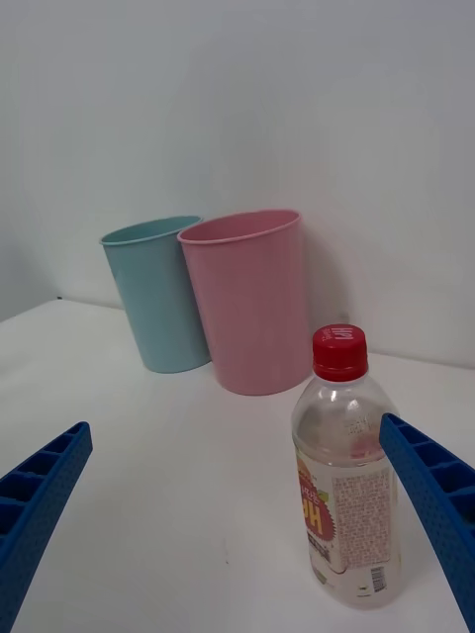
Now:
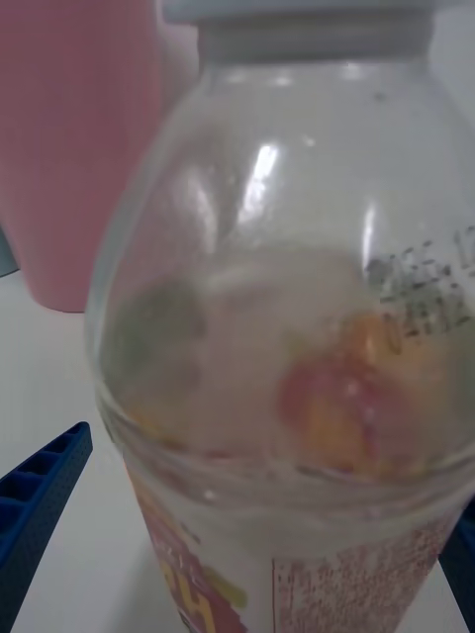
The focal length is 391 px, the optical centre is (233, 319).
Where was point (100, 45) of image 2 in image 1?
[274, 260]
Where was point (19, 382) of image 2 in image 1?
[219, 435]
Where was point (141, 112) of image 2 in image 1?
[292, 286]
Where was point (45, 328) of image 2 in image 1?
[229, 404]
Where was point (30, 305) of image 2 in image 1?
[218, 388]
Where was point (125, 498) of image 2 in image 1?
[279, 502]
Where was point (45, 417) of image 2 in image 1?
[235, 456]
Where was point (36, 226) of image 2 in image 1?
[230, 346]
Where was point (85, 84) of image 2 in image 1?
[265, 279]
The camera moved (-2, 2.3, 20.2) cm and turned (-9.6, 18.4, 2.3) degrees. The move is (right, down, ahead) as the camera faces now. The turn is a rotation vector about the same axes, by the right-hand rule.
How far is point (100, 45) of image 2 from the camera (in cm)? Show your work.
Same point in image 1: (274, 260)
Lens distortion: too large to triangulate
Depth by eye ≈ 23.4 cm
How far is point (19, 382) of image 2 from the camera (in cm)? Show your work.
Same point in image 1: (219, 435)
Lens distortion: small
With the camera's turn undone = (219, 435) rotated by (9.6, -18.4, -2.3) degrees = (94, 374)
Shift in x = 94 - 19 = 75 px
Pixels from centre = 94 - 233 = -139 px
Depth = (focal length * move right - pixels from centre * move ahead) / shift = (391 * (-2) - (-139) * 20.2) / 75 = (-782 - (-2807.8)) / 75 = 2025.8 / 75 = 27.0 cm
